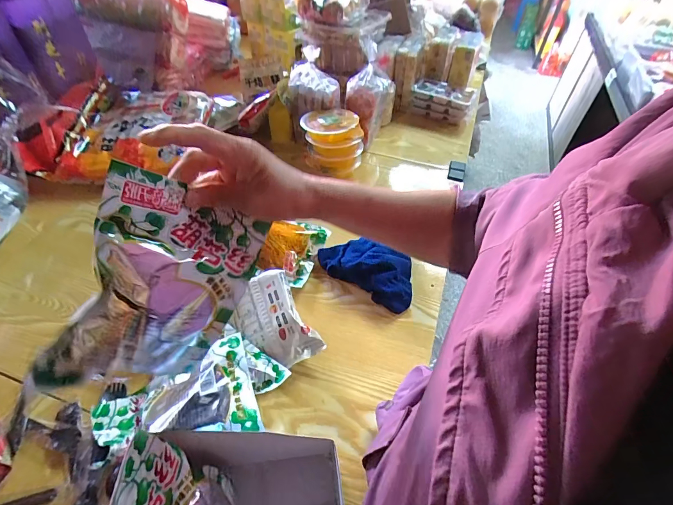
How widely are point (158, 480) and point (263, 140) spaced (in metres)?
0.856

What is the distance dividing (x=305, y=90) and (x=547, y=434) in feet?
3.096

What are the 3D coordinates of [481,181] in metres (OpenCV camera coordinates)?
(1.002, -0.489, 2.487)

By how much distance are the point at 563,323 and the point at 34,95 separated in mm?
1066

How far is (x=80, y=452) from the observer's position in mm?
468

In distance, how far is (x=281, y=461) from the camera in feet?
1.526

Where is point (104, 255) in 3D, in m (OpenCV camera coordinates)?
(-0.178, 0.002, 0.277)

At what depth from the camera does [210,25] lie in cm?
134.0

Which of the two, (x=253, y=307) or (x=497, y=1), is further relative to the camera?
(x=497, y=1)

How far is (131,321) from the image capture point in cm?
31.0

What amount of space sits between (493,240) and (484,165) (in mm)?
2574

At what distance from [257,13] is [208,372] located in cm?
145.9

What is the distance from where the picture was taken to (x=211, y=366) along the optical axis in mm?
494

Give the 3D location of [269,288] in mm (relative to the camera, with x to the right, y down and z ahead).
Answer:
(-110, 60, 593)

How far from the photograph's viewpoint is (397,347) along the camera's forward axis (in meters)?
0.596

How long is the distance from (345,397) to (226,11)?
154.5 cm

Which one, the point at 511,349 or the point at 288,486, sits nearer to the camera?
the point at 511,349

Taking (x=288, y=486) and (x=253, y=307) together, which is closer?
(x=288, y=486)

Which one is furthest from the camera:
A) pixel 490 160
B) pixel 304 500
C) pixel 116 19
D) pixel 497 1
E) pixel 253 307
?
pixel 490 160

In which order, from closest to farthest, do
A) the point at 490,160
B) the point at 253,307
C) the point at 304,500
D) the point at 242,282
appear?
the point at 242,282 → the point at 304,500 → the point at 253,307 → the point at 490,160

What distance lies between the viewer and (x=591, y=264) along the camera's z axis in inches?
5.88

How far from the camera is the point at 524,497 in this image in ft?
0.455

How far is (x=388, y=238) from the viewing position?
40.2cm
